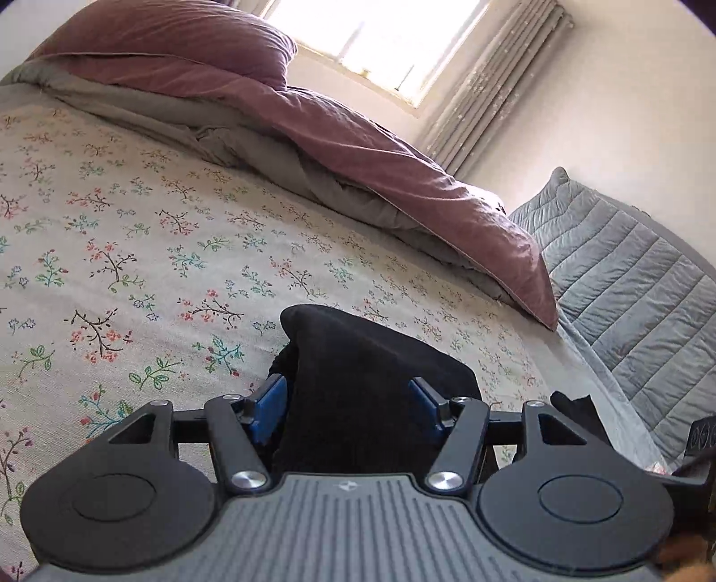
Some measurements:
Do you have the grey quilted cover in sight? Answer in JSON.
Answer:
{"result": true}
